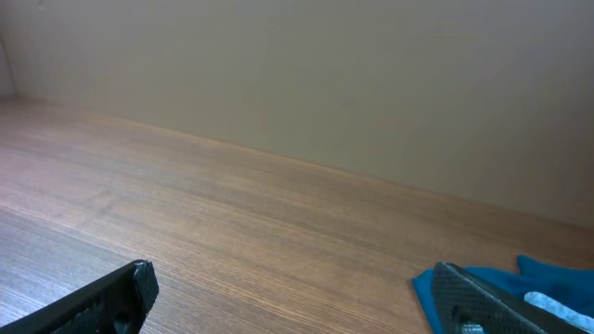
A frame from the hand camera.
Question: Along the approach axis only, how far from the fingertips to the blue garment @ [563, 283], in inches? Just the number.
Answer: 8.1

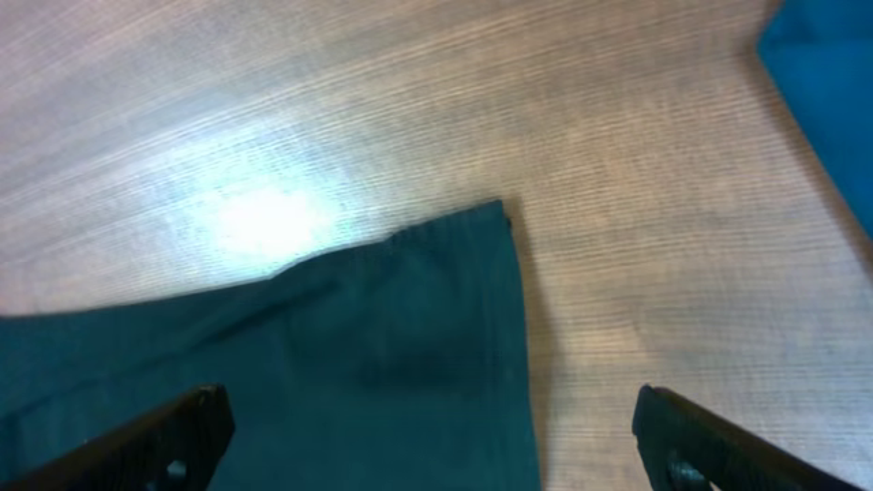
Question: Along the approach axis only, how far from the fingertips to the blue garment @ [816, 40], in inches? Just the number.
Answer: 3.3

